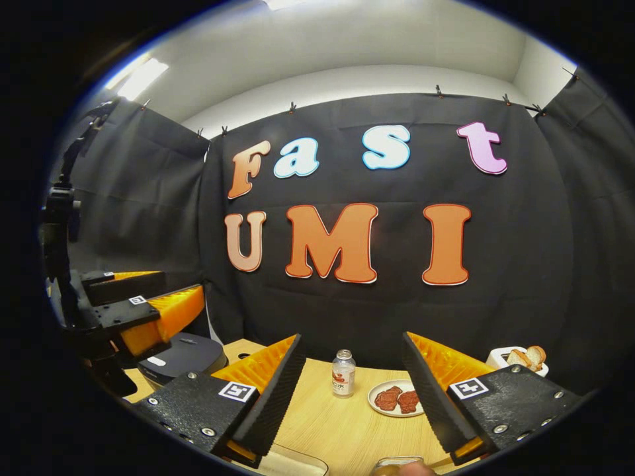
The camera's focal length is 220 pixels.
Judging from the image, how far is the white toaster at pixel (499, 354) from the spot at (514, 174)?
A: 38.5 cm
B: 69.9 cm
B: 69.9 cm
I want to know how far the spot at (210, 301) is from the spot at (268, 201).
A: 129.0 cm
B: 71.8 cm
B: 71.8 cm
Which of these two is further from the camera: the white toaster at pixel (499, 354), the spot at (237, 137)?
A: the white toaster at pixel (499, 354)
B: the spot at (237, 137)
B: the spot at (237, 137)
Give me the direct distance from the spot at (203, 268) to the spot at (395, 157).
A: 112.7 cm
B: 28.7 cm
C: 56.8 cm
A: 112.7 cm
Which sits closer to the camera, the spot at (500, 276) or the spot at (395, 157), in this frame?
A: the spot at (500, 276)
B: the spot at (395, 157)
A: the spot at (500, 276)
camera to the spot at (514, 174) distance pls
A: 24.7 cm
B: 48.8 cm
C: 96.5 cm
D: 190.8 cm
B: 48.8 cm
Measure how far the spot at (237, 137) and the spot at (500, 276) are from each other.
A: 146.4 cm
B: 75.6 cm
A: 146.4 cm
